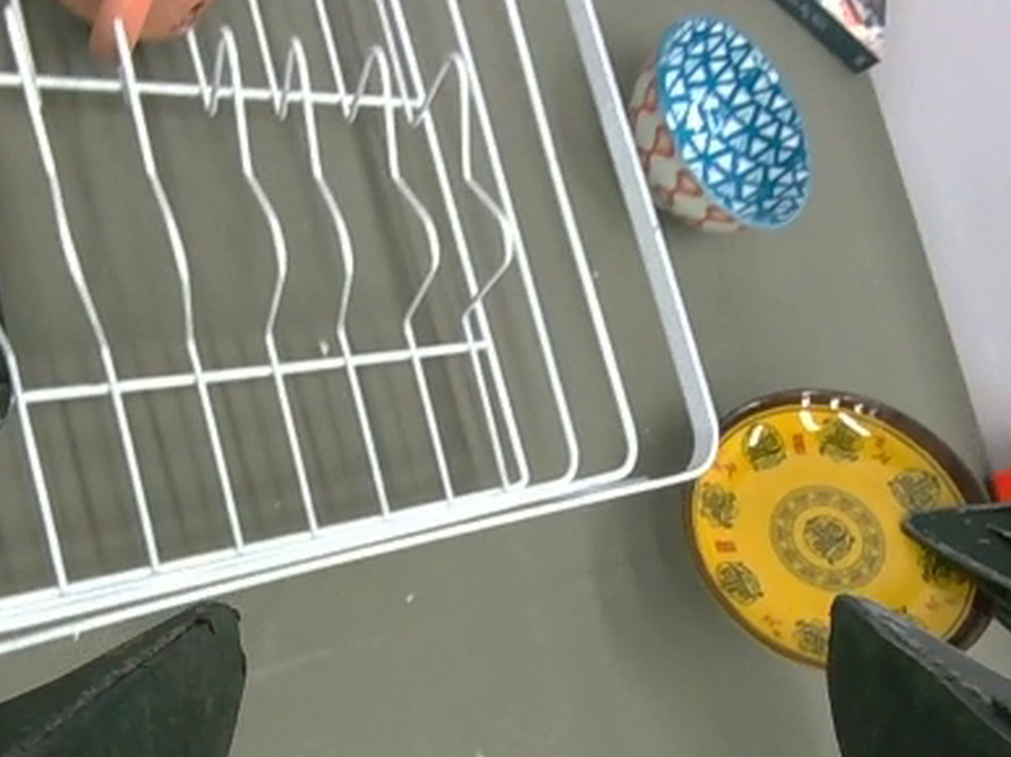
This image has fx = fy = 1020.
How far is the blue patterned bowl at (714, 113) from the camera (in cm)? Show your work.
Real size ~ 11.1 cm
Opposite edges: (685, 22), (748, 226)
Size in the image = sqrt((748 - 685)**2 + (226 - 22)**2) = 214 px
Distance from the camera = focal length * real size / size in the image = 1020 * 11.1 / 214 = 52.9 cm
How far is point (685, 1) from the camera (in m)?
0.626
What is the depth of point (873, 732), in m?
0.127
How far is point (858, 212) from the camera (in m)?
0.700
